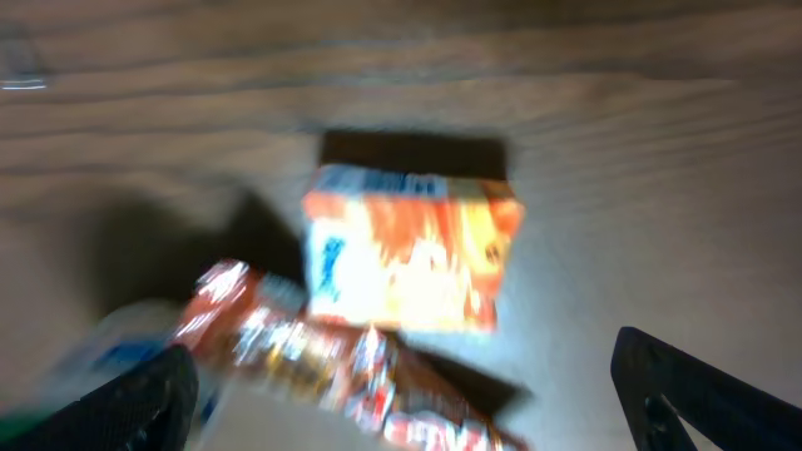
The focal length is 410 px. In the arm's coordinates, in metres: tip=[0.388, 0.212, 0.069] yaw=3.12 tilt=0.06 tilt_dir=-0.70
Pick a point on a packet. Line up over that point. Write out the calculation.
Packet: pixel (341, 367)
Spot straight below the gripper: (403, 275)
Offset right in the image ≈ -0.025 m
Offset up in the image ≈ -0.046 m
Image right, in the arm's axes = (cos(yaw), sin(yaw)) = (cos(3.12), sin(3.12)) = (-1.000, 0.022)
Image up, in the arm's axes = (-sin(yaw), cos(yaw)) = (-0.022, -1.000)
Move = offset right × image right + offset up × image up = -0.025 × (-1.000, 0.022) + (-0.046) × (-0.022, -1.000) = (0.026, 0.045) m
Goal = tip + move = (0.388, 0.212) + (0.026, 0.045) = (0.414, 0.257) m
Distance to move = √(0.026² + 0.045²) = 0.052 m
Lined up to begin with (within 0.02 m)? 0.052 ≥ 0.02, so no
